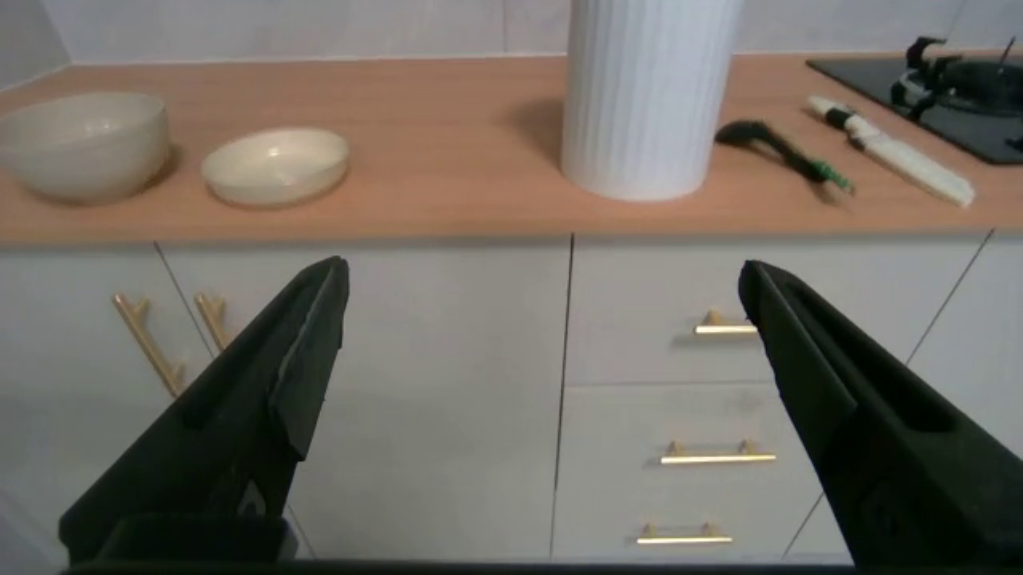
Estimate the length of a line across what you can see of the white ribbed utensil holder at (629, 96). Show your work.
Physical size ≈ 12.7 cm
Edge pixels: (567, 92), (720, 102)
Size in the image = √((720 - 567)² + (102 - 92)²) = 153 px
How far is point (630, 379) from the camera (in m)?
0.593
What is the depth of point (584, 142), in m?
0.462
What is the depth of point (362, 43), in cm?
89.2
